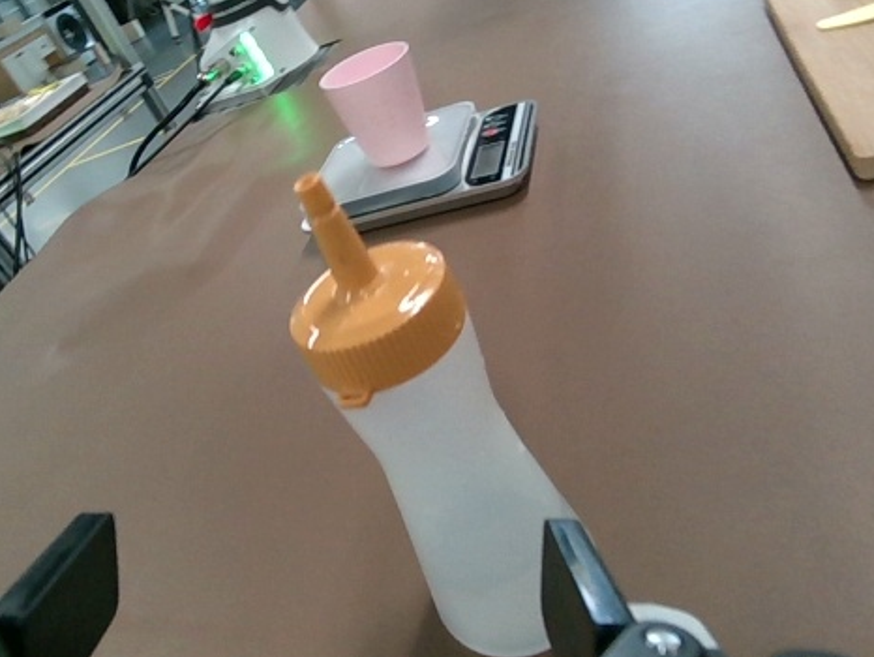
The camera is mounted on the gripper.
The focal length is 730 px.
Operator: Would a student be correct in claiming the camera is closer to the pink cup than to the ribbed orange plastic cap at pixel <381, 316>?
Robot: no
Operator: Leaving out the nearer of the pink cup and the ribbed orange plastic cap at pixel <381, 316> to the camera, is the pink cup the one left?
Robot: yes
